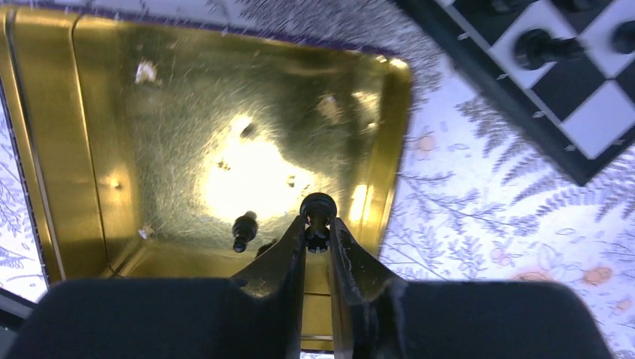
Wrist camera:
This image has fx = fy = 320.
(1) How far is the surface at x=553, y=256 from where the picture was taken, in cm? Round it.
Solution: 24 cm or so.
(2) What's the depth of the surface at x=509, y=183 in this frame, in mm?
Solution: 213 mm, roughly.
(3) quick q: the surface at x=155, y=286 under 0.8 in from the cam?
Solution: No
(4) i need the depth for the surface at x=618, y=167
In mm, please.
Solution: Its depth is about 212 mm.
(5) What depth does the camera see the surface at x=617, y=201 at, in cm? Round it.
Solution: It's about 22 cm away.
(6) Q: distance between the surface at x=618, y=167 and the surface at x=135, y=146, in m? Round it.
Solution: I get 0.31 m.
